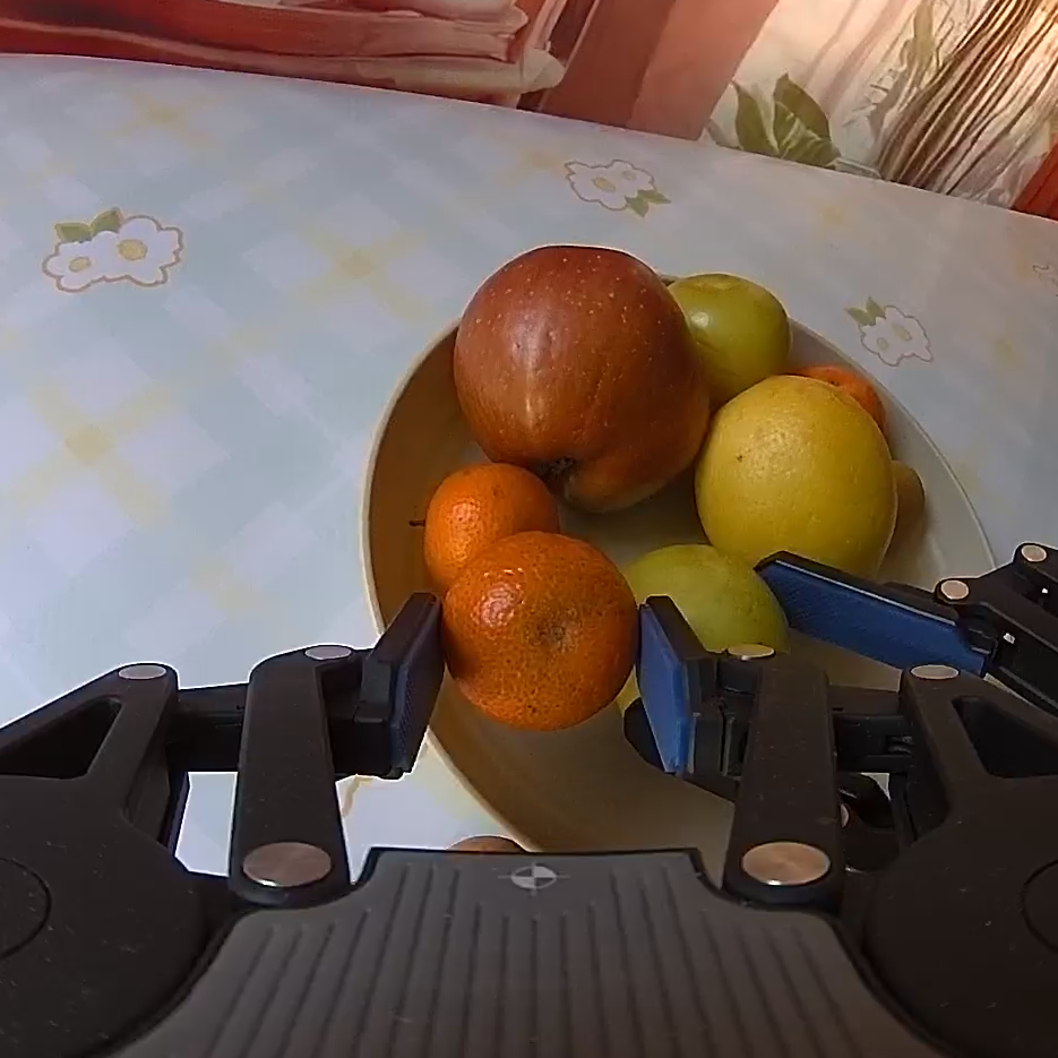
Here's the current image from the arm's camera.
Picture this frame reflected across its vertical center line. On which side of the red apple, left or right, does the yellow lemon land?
Left.
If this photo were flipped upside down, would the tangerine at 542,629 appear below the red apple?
No.
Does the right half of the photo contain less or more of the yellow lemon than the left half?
More.
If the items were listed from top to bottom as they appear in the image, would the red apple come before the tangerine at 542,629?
Yes.
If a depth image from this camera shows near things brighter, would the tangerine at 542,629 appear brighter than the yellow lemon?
Yes.
